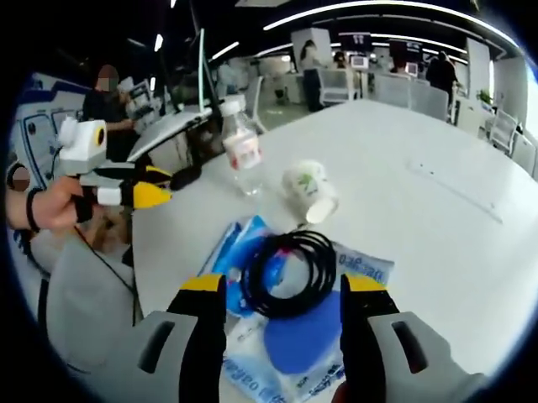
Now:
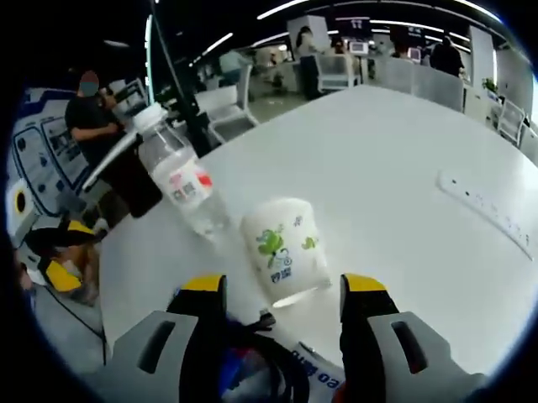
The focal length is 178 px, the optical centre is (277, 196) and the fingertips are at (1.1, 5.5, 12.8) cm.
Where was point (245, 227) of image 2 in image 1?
[287, 175]
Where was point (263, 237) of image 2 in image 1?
[301, 177]
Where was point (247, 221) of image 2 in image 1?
[289, 172]
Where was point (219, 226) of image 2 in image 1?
[260, 185]
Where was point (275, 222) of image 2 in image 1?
[307, 170]
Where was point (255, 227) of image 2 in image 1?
[295, 173]
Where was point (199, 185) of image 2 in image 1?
[257, 153]
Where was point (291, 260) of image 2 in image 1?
[317, 185]
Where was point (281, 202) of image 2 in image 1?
[308, 164]
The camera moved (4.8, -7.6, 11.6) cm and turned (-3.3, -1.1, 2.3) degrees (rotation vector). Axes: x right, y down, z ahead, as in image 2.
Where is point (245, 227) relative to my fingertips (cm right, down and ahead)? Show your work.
Match in image 1: (287, 175)
Lens distortion: small
With the camera's turn undone = (287, 175) rotated by (3.3, 1.1, -2.3) degrees = (289, 164)
Shift in y = 164 − 227 = -63 px
Pixels from centre = 164 − 196 = -32 px
Depth = (focal length × move down − pixels from centre × move ahead) ÷ shift = (178 × (-7.6) − (-32) × 11.6) ÷ (-63) = (-1352.8 − (-371.2)) ÷ (-63) = -981.6 ÷ (-63) = 15.6 cm
Right of the camera = (x − centre x) × depth ÷ focal length = (245 − 277) × 15.6 ÷ 178 = -2.8 cm
Down from the camera = (y − centre y) × depth ÷ focal length = (227 − 196) × 15.6 ÷ 178 = 2.7 cm
Offset = (right, down, depth) − fingertips = (-2.8, 2.7, 15.6) − (1.1, 5.5, 12.8) = (-3.9, -2.8, 2.8) cm
Is that point where the fingertips would close? no
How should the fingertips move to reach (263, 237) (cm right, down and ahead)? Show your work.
Match in image 1: (301, 177)
Lens distortion: small
With the camera's turn undone = (301, 177) rotated by (3.3, 1.1, -2.3) degrees = (304, 165)
Shift in y = 165 − 237 = -72 px
Pixels from centre = 165 − 196 = -31 px
Depth = (focal length × move down − pixels from centre × move ahead) ÷ shift = (178 × (-7.6) − (-31) × 11.6) ÷ (-72) = (-1352.8 − (-359.6)) ÷ (-72) = -993.2 ÷ (-72) = 13.8 cm
Right of the camera = (x − centre x) × depth ÷ focal length = (263 − 277) × 13.8 ÷ 178 = -1.1 cm
Down from the camera = (y − centre y) × depth ÷ focal length = (237 − 196) × 13.8 ÷ 178 = 3.2 cm
Offset = (right, down, depth) − fingertips = (-1.1, 3.2, 13.8) − (1.1, 5.5, 12.8) = (-2.2, -2.3, 1.0) cm
Is that point where the fingertips would close? no
